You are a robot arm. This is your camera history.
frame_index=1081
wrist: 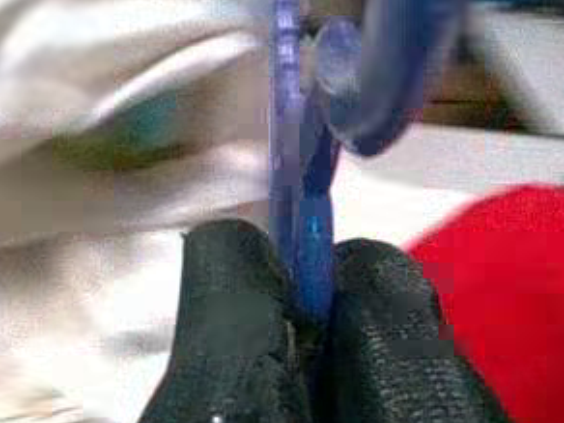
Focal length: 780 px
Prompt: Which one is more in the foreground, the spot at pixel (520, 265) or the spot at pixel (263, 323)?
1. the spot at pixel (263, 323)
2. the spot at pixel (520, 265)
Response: 1.

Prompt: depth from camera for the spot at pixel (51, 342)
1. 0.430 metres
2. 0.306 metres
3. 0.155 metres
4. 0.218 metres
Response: 2.

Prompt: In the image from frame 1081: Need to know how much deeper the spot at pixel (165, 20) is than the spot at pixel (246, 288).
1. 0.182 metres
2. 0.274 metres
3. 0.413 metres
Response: 1.

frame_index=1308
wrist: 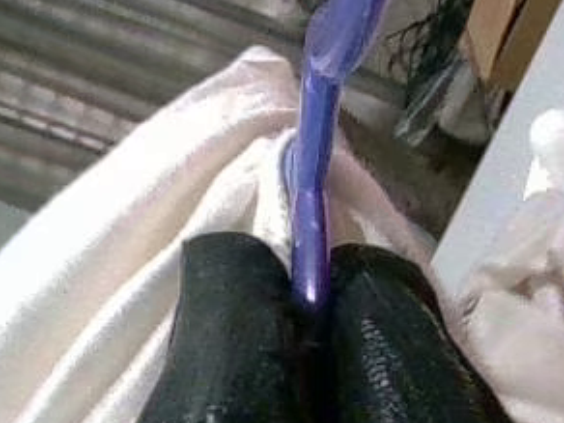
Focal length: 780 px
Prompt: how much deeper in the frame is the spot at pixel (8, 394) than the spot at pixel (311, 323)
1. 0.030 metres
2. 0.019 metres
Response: 1.

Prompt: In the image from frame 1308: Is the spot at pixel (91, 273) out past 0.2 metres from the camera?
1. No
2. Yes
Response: 1.

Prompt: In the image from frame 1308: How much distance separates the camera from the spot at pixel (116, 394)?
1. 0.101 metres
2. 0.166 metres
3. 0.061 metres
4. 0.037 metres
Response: 1.

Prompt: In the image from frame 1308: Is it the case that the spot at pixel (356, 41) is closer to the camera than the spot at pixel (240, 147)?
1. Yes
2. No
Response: 1.

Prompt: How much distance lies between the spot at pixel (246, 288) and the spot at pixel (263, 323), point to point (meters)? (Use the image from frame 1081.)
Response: 0.007 metres

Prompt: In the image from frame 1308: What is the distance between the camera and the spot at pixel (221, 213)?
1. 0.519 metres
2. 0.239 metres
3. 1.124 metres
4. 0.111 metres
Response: 4.

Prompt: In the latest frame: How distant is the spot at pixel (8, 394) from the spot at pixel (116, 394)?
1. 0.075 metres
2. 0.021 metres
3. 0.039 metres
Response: 2.

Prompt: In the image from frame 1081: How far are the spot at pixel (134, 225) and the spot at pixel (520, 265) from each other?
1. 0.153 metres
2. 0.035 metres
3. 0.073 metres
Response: 1.

